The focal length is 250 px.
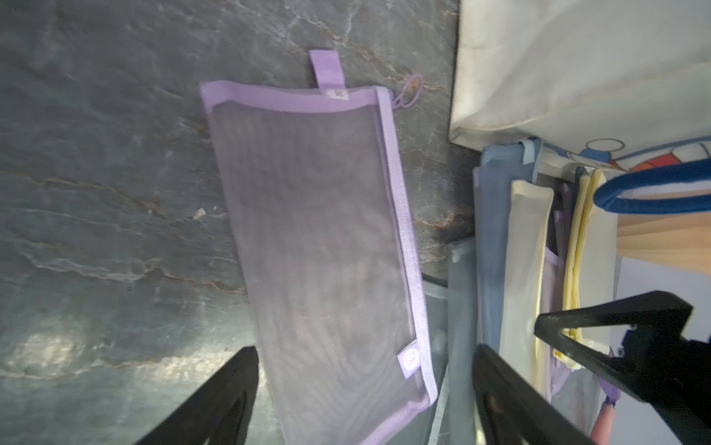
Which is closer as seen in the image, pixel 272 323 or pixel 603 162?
pixel 272 323

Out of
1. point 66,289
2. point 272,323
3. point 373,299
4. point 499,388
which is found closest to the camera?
point 499,388

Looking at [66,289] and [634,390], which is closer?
[66,289]

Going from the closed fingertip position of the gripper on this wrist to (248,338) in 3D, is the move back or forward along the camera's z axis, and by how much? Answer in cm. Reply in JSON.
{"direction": "forward", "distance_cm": 4.5}

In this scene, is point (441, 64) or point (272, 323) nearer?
point (272, 323)

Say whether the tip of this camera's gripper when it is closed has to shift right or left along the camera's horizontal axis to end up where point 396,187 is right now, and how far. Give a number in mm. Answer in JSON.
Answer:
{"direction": "right", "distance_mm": 30}

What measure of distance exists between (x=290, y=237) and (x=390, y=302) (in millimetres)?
94

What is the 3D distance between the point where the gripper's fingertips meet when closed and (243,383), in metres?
0.04

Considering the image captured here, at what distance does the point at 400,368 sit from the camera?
0.667 ft

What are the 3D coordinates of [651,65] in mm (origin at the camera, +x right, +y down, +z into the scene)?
(158, -77, 133)

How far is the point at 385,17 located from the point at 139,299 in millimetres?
222

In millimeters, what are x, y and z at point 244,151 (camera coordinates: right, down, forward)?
(-61, -35, 135)

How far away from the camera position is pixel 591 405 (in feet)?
1.59

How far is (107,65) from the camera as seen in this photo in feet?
0.35

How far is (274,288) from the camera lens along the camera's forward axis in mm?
147

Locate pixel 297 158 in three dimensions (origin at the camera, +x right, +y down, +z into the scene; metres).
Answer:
(-0.036, -0.035, 0.151)

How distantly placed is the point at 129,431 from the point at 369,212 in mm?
163

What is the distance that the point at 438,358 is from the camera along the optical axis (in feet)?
0.75

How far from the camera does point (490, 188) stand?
0.627 feet

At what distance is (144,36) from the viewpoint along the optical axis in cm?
11.1

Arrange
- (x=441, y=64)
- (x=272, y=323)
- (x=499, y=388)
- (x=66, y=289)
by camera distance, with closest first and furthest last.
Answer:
(x=499, y=388), (x=66, y=289), (x=272, y=323), (x=441, y=64)

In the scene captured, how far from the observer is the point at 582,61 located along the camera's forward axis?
0.16m

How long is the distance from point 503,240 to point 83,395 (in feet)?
0.86

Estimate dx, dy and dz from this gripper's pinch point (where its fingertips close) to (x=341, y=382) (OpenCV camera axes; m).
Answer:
(-0.011, 0.057, 0.079)

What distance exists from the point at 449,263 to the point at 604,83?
0.499 feet

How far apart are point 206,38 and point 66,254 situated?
109mm

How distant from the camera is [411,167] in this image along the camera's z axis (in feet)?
0.66
